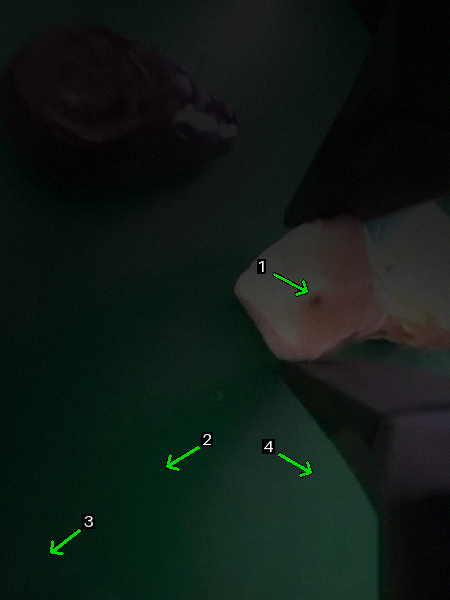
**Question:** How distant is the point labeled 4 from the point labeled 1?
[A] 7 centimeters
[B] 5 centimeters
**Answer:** B

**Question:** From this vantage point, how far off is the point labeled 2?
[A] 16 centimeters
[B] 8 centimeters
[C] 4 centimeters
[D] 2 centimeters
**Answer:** B

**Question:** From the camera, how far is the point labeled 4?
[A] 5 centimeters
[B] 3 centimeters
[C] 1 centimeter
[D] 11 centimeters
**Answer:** D

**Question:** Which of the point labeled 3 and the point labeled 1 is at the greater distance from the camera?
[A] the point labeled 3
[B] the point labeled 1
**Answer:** B

